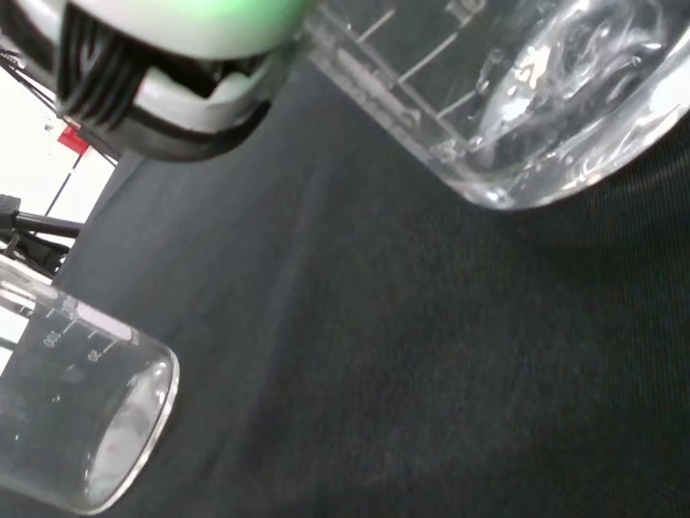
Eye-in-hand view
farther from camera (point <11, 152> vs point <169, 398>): point <11, 152>
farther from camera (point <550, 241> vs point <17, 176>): point <17, 176>
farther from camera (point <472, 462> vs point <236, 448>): point <236, 448>
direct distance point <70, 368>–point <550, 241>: 0.161 metres
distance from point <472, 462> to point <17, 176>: 4.205 metres
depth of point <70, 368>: 0.213 metres
